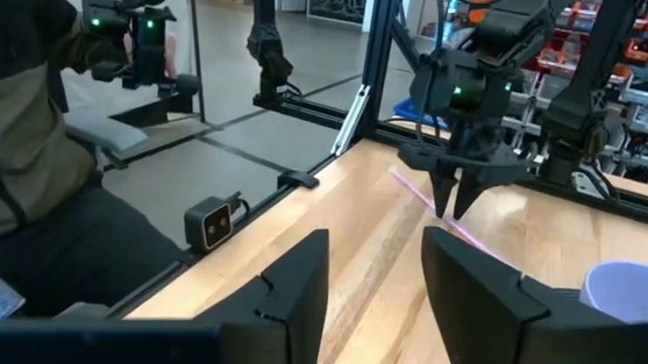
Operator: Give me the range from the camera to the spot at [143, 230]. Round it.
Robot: 78 centimeters.
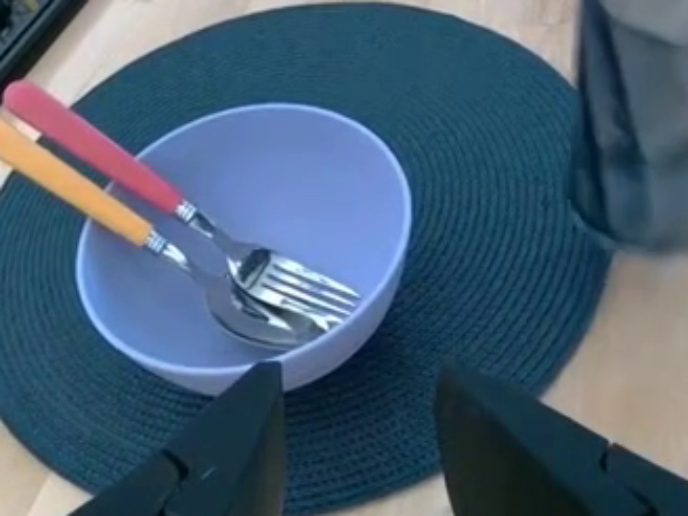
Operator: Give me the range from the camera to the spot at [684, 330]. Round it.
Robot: 31 centimeters.
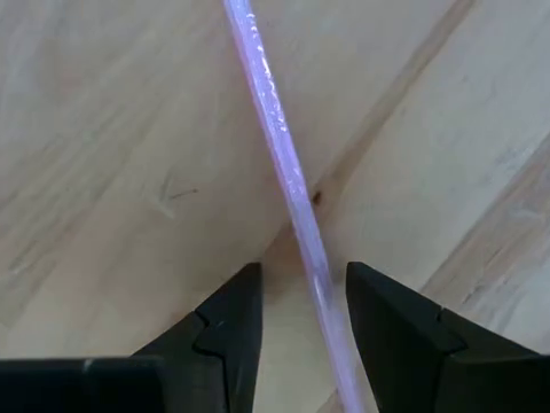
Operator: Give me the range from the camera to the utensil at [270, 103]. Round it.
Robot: 9 centimeters.
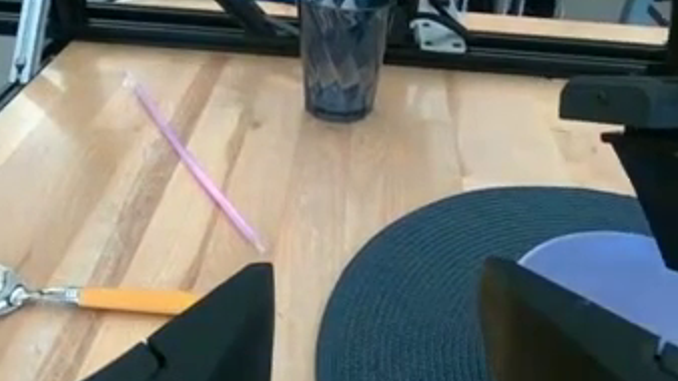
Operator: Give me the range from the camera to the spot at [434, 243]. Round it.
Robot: 47 centimeters.
